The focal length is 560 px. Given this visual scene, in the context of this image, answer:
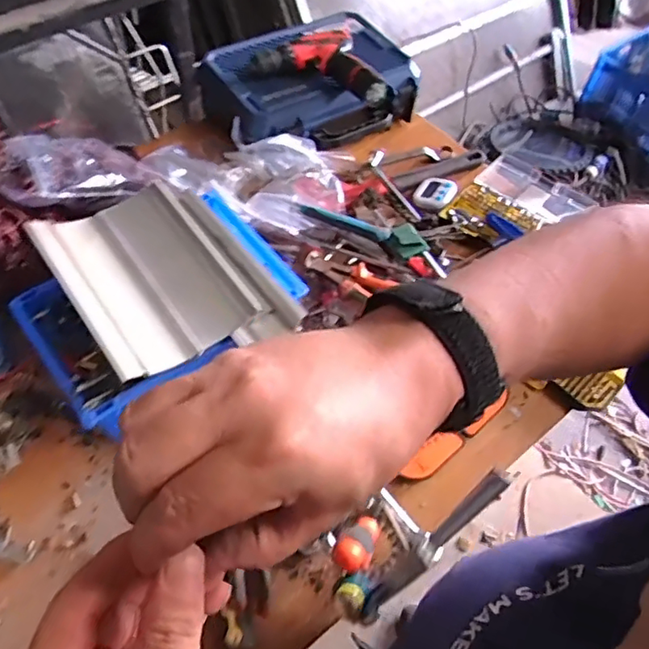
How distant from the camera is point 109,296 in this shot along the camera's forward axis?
656 millimetres

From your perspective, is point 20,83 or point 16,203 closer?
point 16,203

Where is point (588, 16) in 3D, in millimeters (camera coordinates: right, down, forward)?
(1005, -1171, 2140)

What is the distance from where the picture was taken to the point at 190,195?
756mm

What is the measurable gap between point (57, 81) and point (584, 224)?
3.807ft

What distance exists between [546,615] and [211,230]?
55.6cm

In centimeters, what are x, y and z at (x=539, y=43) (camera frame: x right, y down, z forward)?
(73.6, -95.9, 192.4)

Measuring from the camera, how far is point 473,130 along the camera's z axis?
6.071 ft

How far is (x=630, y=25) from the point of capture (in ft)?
7.41

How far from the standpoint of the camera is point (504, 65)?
1862 millimetres

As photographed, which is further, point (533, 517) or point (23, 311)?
point (533, 517)

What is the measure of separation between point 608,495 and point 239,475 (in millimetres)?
1406

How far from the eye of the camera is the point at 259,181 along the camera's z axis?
89.8 cm

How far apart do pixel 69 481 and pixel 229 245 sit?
34.0cm

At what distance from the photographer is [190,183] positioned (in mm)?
823

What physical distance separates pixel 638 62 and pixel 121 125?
159.0cm

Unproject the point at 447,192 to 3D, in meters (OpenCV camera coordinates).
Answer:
(0.198, -0.212, 0.904)

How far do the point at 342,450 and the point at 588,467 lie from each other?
1.39 meters

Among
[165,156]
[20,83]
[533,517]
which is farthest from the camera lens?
[533,517]

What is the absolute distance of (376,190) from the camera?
0.91m

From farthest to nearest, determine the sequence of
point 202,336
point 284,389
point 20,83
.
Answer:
point 20,83, point 202,336, point 284,389

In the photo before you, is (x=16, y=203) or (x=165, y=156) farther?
(x=165, y=156)

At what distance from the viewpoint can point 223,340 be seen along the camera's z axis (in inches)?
25.91
